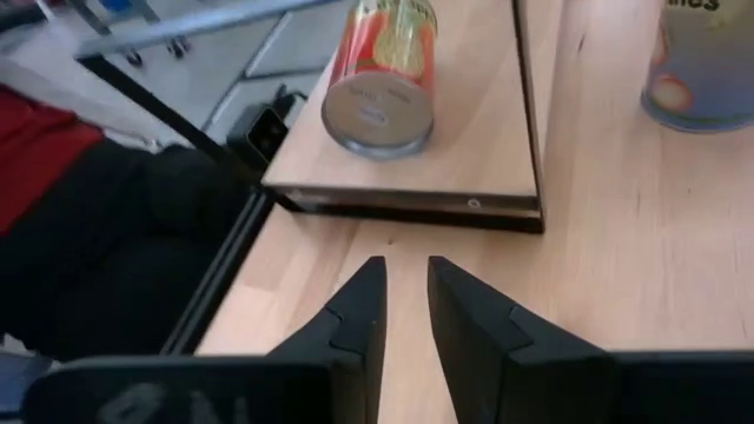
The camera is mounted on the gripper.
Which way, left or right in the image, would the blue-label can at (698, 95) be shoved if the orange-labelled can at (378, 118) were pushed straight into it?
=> Right
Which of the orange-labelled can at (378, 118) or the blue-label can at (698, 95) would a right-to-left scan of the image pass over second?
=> The orange-labelled can
